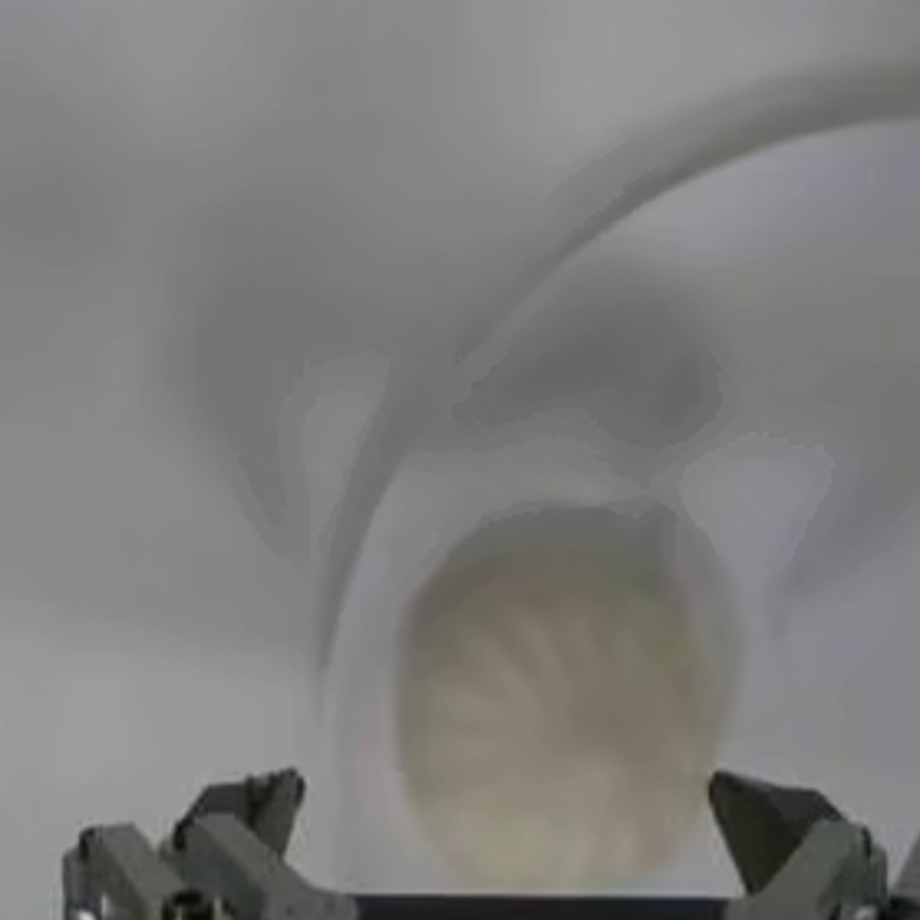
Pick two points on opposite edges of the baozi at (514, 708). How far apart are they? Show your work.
Physical span ≈ 8.3 cm
Opposite edges: (395, 734), (702, 669)
Span in pixels = √((702 − 395)² + (734 − 669)²) = 314 px
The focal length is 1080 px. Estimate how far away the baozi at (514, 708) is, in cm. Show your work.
Distance = focal length × physical span / span in pixels = 1080 × 8.3 / 314 = 28.5 cm
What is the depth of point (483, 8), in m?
0.29
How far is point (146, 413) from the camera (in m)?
0.29
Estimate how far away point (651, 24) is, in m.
0.29
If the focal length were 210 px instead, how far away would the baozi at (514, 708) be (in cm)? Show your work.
Distance = focal length × physical span / span in pixels = 210 × 8.3 / 314 = 5.6 cm
